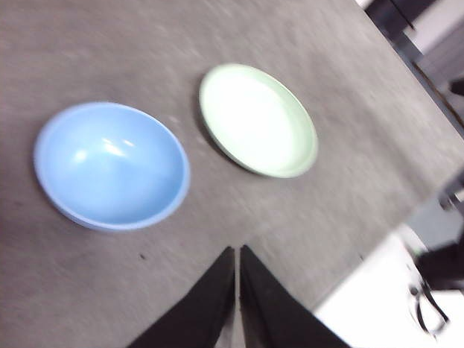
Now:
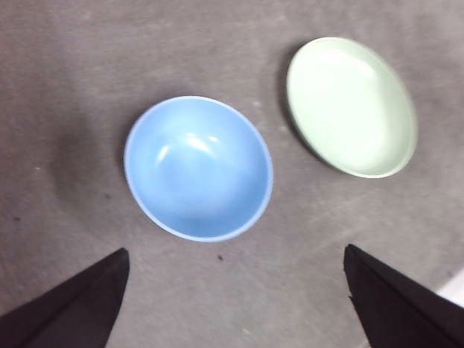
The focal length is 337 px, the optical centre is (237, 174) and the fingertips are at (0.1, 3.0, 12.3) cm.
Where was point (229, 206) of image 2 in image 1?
[147, 203]
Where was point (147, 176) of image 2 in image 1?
[62, 177]
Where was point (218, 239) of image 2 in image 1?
[136, 226]
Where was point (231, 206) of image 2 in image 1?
[150, 202]
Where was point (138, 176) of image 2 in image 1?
[52, 175]
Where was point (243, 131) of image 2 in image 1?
[159, 134]
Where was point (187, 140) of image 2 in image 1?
[102, 146]
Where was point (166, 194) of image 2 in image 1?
[81, 192]
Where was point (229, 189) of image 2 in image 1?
[147, 189]
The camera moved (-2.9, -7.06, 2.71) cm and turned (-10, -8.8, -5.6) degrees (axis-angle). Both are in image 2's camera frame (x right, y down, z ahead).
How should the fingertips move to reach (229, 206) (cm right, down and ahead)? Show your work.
Same point in image 1: (147, 203)
Lens distortion: small
With the camera's turn undone = (147, 203) rotated by (10, 8.8, 5.6) degrees = (201, 138)
Disparity in y = 138 − 206 = -68 px
Pixels from centre = 138 − 174 = -36 px
Depth = (focal length × move down − pixels from centre × move ahead) ÷ disparity = (337 × (-7.06) − (-36) × 2.71) ÷ (-68) = (-2379.22 − (-97.56)) ÷ (-68) = -2281.66 ÷ (-68) = 33.6 cm
Right of the camera = (x − centre x) × depth ÷ focal length = (229 − 237) × 33.6 ÷ 337 = -0.8 cm
Down from the camera = (y − centre y) × depth ÷ focal length = (206 − 174) × 33.6 ÷ 337 = 3.2 cm
Offset = (right, down, depth) − fingertips = (-0.8, 3.2, 33.6) − (0.1, 3.0, 12.3) = (-0.9, 0.2, 21.3) cm
Between the fingers? no
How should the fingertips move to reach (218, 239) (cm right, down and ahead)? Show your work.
Same point in image 1: (136, 226)
Lens distortion: small
With the camera's turn undone = (136, 226) rotated by (10, 8.8, 5.6) degrees = (189, 159)
Disparity in y = 159 − 239 = -80 px
Pixels from centre = 159 − 174 = -15 px
Depth = (focal length × move down − pixels from centre × move ahead) ÷ disparity = (337 × (-7.06) − (-15) × 2.71) ÷ (-80) = (-2379.22 − (-40.65)) ÷ (-80) = -2338.57 ÷ (-80) = 29.2 cm
Right of the camera = (x − centre x) × depth ÷ focal length = (218 − 237) × 29.2 ÷ 337 = -1.6 cm
Down from the camera = (y − centre y) × depth ÷ focal length = (239 − 174) × 29.2 ÷ 337 = 5.6 cm
Offset = (right, down, depth) − fingertips = (-1.6, 5.6, 29.2) − (0.1, 3.0, 12.3) = (-1.7, 2.6, 16.9) cm
Between the fingers? no
